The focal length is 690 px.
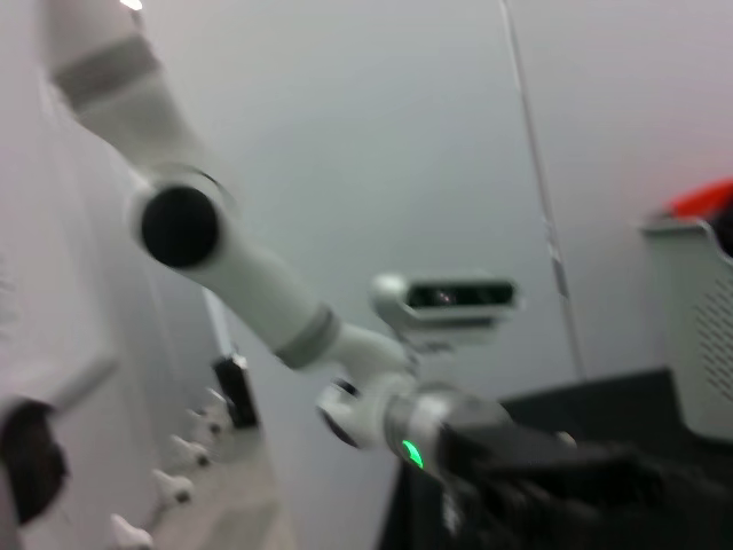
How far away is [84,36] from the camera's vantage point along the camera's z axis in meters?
0.421

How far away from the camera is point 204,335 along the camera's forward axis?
3517mm

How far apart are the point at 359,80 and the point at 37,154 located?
6.540 feet

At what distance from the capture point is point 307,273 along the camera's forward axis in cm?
77.5

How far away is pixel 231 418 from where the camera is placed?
340.7 centimetres

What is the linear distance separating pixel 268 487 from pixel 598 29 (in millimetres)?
2263

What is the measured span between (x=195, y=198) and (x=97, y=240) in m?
2.429

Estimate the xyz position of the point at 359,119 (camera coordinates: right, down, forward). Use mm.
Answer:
(-16, -168, 740)

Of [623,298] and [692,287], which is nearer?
[692,287]

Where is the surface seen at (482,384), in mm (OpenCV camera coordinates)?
(121, 120, 773)

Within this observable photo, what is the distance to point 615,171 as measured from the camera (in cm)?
72.8

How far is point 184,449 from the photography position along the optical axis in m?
3.063

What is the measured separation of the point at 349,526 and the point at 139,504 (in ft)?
6.704

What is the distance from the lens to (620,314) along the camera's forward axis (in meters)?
0.746

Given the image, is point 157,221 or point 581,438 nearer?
point 157,221

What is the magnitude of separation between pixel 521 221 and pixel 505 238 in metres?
0.025

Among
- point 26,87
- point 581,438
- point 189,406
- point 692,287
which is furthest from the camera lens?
point 189,406

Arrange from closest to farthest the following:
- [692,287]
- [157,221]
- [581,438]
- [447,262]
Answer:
[157,221] → [692,287] → [581,438] → [447,262]

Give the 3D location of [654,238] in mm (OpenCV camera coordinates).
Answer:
(226, -31, 564)

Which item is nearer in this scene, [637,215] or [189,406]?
[637,215]

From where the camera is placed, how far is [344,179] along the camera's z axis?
75.5 centimetres

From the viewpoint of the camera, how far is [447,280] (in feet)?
1.666

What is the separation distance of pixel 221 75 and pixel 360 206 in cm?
20.5
